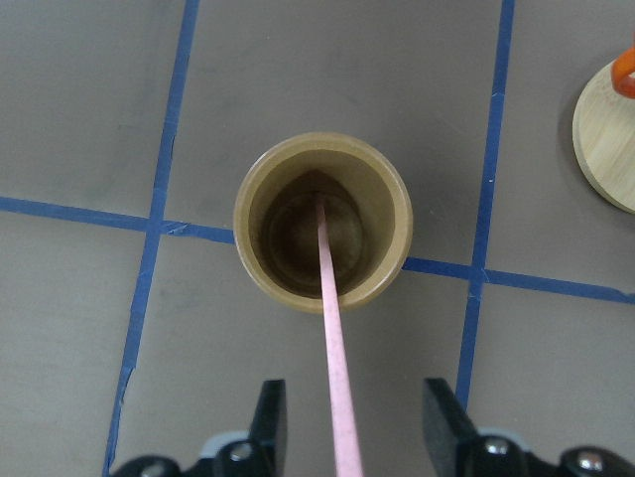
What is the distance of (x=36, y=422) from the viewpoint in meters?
0.32

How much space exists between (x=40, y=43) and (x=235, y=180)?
0.18 metres

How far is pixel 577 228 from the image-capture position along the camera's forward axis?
0.34m

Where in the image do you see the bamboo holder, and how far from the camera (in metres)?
(403, 234), 0.210 metres

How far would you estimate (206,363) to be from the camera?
326mm

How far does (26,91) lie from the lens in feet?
1.10

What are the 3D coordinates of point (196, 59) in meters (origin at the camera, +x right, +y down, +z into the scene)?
(-0.090, -0.132, 0.340)

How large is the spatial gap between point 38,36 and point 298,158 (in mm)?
253

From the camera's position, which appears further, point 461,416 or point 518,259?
point 518,259

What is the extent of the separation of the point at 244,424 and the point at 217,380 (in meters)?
0.04

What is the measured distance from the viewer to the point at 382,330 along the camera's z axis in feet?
1.08

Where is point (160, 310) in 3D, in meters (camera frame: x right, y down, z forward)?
(-0.113, 0.051, 0.327)

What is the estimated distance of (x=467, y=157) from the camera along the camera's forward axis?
34.1 centimetres

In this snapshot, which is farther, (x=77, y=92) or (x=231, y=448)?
(x=77, y=92)

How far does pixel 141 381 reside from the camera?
1.063ft

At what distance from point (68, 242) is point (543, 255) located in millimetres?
343

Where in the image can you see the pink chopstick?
[332,329]

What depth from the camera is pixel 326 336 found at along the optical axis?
18.3cm
